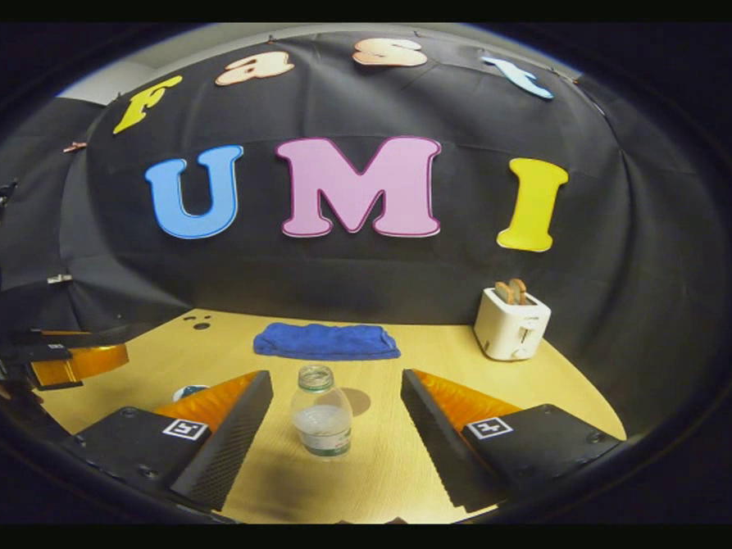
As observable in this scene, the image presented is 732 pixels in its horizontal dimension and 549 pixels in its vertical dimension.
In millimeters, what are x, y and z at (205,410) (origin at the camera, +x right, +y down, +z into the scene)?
(-64, 62, 81)

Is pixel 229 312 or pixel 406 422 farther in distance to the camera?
pixel 229 312

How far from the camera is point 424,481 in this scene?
25.1cm

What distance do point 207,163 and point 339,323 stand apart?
2.124 feet

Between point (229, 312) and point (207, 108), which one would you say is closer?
point (207, 108)

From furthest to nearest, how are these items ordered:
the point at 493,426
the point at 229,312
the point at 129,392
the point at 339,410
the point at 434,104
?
1. the point at 229,312
2. the point at 434,104
3. the point at 129,392
4. the point at 339,410
5. the point at 493,426

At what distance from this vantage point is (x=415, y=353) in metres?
0.62

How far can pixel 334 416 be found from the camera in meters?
0.25

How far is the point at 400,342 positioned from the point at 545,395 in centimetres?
39.7

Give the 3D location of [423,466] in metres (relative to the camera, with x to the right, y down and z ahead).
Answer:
(0.095, 0.300, 0.281)

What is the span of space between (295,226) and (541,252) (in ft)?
2.18

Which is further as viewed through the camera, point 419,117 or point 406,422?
point 419,117

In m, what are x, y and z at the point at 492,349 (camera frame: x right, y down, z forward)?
(0.306, 0.190, 0.570)

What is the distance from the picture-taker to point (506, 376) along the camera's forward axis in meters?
0.50

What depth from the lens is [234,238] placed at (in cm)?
68.6

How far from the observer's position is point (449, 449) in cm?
7.2

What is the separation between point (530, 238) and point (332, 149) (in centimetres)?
56.1

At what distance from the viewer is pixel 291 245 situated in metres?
0.69

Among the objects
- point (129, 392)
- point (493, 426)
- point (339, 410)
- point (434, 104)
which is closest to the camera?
point (493, 426)

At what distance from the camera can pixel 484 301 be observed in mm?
675

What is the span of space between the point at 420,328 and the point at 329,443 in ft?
1.74

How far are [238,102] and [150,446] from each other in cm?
82.7

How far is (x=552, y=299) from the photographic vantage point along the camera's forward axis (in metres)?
0.67
